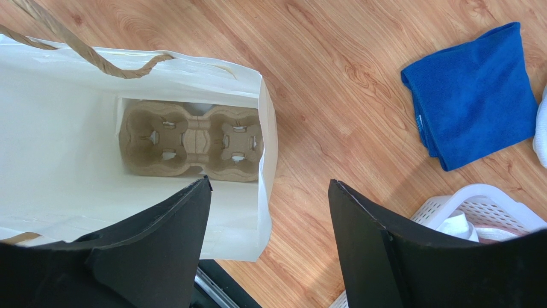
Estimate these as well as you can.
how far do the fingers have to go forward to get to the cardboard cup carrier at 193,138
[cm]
around 19.9cm
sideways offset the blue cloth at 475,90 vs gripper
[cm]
right by 28.5cm
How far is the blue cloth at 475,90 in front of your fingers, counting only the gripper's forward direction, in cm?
around 22.7cm
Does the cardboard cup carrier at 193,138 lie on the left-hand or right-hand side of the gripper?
left
